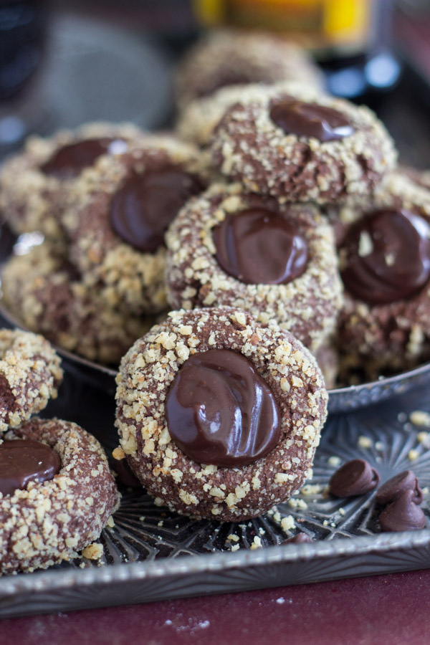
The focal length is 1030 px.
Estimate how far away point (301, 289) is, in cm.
24.8
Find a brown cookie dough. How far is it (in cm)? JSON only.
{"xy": [159, 395], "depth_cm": 22.8}
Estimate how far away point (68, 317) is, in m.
0.28
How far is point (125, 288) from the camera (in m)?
0.27
